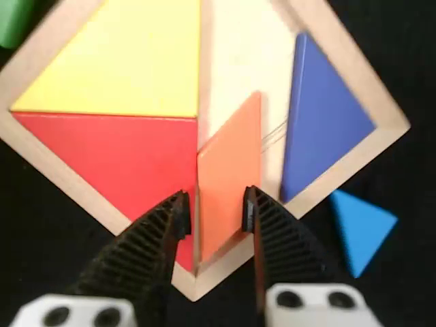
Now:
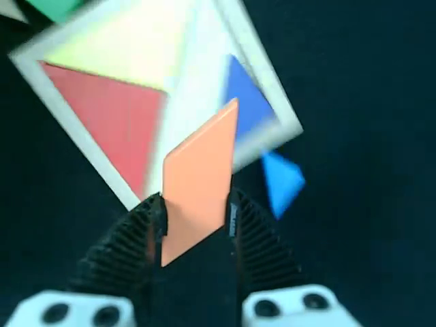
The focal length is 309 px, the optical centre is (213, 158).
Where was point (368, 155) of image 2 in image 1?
out of view
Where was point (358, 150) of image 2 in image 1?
out of view
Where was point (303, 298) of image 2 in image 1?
on the gripper
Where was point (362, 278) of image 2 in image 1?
out of view
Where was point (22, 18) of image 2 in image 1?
out of view
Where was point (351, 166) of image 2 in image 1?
out of view
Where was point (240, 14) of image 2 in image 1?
out of view
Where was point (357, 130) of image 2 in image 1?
out of view
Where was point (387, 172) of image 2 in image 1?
out of view
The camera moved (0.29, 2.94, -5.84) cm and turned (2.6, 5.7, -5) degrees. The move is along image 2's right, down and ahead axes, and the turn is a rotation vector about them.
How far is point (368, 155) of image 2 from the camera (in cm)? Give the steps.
Same point in image 1: out of view, so can't triangulate
Estimated depth ≈ 21.4 cm
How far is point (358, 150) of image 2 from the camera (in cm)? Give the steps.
Same point in image 1: out of view, so can't triangulate
Estimated depth ≈ 21.2 cm
